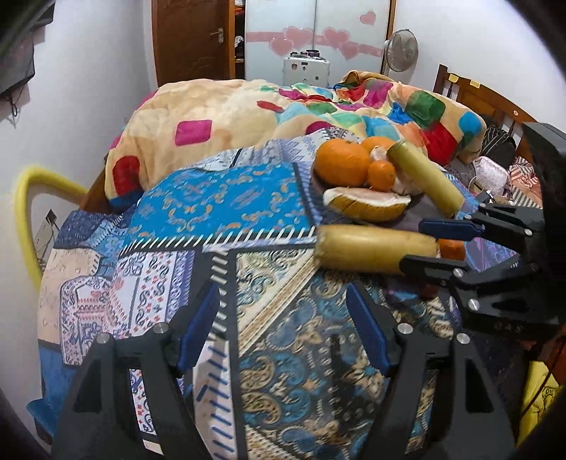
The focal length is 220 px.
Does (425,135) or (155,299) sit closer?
(155,299)

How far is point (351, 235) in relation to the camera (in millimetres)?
164

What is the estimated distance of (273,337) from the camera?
0.461ft

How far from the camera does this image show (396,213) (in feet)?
0.650

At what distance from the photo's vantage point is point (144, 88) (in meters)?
1.673

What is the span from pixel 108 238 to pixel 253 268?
384 mm

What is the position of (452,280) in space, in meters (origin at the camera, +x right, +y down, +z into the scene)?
(0.107, 0.033, 0.104)

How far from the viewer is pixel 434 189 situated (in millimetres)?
195

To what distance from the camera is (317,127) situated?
43.4cm

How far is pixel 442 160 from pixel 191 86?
850mm

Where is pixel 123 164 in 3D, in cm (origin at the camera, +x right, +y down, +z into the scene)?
(-42.5, -16.9, 44.5)

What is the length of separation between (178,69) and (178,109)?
7.073ft

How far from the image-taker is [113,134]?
1249mm

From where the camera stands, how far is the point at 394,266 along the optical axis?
15.5 centimetres

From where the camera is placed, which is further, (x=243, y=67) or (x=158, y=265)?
(x=243, y=67)

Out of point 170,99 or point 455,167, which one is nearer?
point 170,99

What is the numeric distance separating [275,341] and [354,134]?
0.470 m

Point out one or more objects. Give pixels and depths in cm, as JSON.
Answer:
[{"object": "colourful quilt", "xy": [248, 117], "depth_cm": 48.4}, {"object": "patterned cloth", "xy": [219, 198], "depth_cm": 24.4}, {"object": "small orange", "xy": [451, 249], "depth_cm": 16.3}]
